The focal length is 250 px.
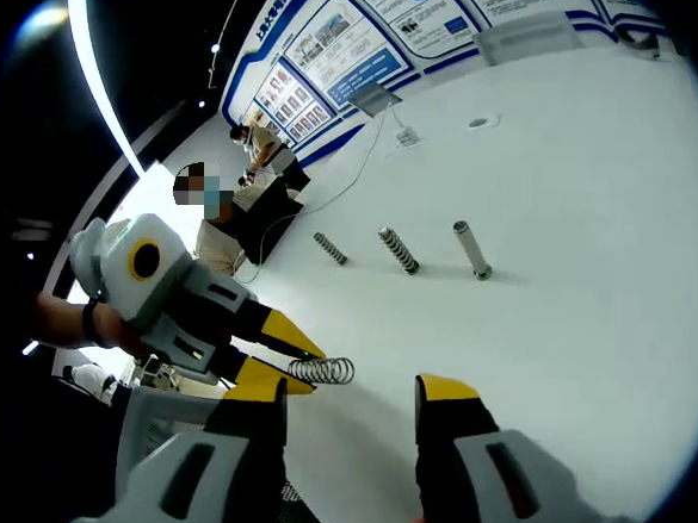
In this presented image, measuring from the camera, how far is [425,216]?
30.1cm

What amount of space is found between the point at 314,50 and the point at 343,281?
2.792m

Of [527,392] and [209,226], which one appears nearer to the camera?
[527,392]

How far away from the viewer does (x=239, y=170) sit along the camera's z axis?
13.356ft

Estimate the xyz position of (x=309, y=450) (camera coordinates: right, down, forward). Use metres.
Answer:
(-0.036, 0.171, 0.177)

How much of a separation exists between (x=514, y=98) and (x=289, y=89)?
312.9cm

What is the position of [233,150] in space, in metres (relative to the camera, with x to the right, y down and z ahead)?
(-2.153, -2.054, 3.980)

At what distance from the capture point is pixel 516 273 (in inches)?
6.61

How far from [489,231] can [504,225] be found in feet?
0.052

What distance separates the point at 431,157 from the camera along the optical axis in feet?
1.311

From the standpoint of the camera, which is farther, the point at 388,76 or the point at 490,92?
the point at 388,76

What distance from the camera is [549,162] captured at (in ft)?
0.664

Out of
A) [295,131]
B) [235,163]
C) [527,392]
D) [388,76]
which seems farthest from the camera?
[235,163]

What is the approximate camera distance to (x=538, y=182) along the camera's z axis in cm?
20.1

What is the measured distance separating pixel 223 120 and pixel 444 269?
5.113 meters

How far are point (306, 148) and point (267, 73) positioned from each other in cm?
133.2

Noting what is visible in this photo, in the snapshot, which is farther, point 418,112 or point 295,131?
point 295,131

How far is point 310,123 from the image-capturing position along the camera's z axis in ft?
9.818

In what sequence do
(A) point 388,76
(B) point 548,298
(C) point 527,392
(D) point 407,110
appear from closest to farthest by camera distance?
1. (C) point 527,392
2. (B) point 548,298
3. (D) point 407,110
4. (A) point 388,76

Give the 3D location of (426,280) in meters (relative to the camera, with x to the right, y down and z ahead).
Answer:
(0.074, 0.018, 0.232)

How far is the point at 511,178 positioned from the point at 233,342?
0.527 meters

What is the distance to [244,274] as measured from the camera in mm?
696

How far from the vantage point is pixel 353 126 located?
2.700 metres
